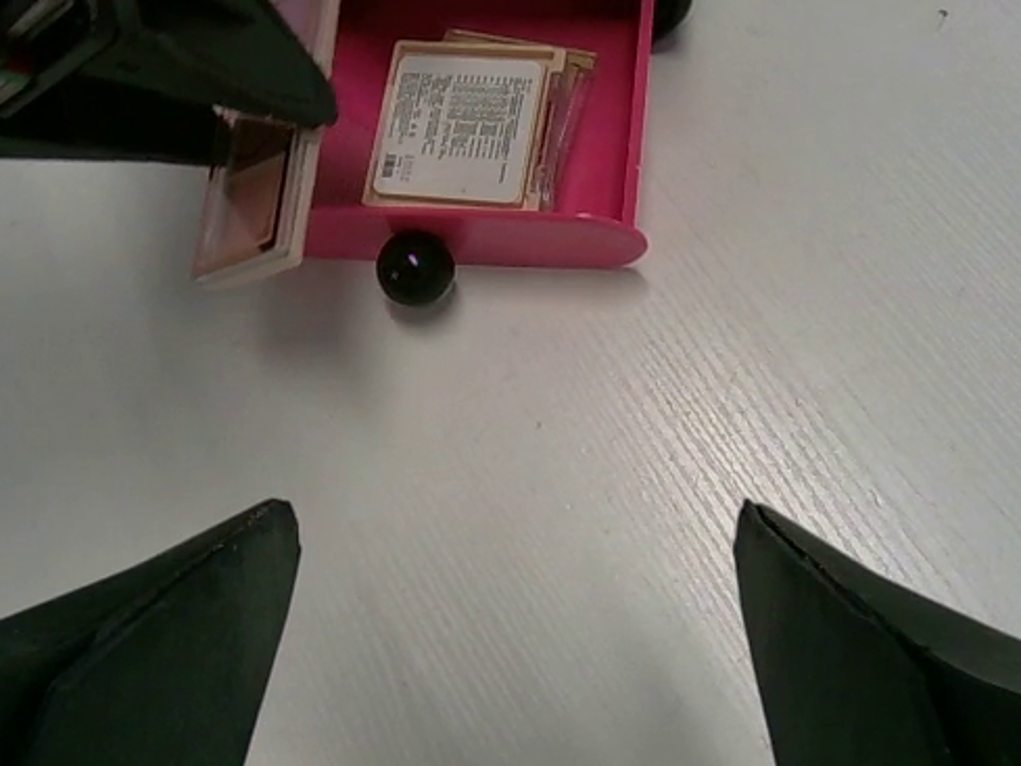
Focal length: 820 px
the black round knob, width
Options: 1.6 centimetres | 0.5 centimetres | 0.9 centimetres | 3.0 centimetres
3.0 centimetres
Give the depth of the black round knob relative to the camera.
Options: 76.5 centimetres | 20.0 centimetres | 48.9 centimetres | 31.3 centimetres
31.3 centimetres
Report the depth value at the held palette.
Options: 48.6 centimetres | 25.2 centimetres | 94.1 centimetres
25.2 centimetres
